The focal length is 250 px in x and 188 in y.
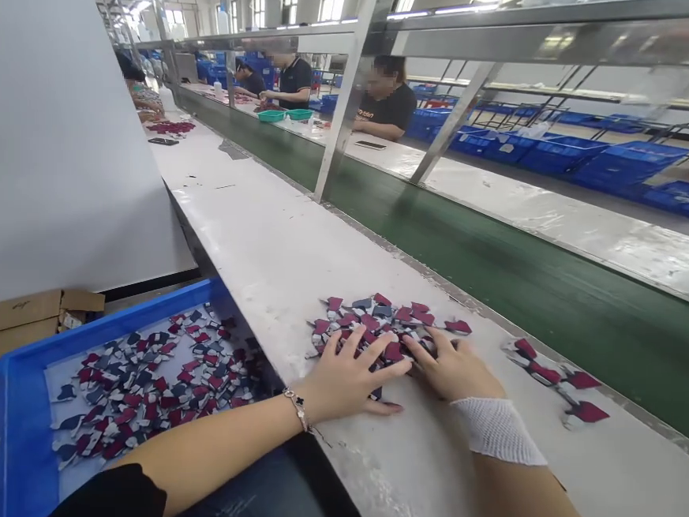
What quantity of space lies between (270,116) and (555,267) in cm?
170.8

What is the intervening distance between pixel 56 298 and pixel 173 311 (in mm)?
792

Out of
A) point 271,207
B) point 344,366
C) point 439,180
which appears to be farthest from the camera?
point 439,180

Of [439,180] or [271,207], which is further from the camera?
[439,180]

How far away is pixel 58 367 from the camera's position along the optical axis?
41.8 centimetres

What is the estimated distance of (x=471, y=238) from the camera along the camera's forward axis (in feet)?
2.730

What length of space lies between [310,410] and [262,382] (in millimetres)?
288

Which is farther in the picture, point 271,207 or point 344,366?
point 271,207

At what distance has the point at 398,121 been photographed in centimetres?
182.4

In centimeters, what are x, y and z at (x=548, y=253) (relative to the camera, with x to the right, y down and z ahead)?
(52.1, -2.1, 88.2)

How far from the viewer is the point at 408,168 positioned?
1165 millimetres

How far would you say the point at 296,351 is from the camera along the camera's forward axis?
16.51 inches

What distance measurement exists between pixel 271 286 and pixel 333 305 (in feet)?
0.444

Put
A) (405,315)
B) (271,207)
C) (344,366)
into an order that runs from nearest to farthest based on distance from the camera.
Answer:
(344,366) < (405,315) < (271,207)

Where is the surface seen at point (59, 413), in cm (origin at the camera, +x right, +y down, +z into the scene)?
(-58.1, 43.9, 37.4)

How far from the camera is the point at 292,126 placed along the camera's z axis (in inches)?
59.23

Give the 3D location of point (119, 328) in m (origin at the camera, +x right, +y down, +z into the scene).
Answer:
(-0.551, 0.240, 0.487)

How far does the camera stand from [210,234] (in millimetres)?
589

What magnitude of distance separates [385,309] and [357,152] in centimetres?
107.7

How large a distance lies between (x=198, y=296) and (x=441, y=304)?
22.55 inches

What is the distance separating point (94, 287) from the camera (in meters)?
0.862

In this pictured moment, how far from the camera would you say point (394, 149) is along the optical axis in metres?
1.395
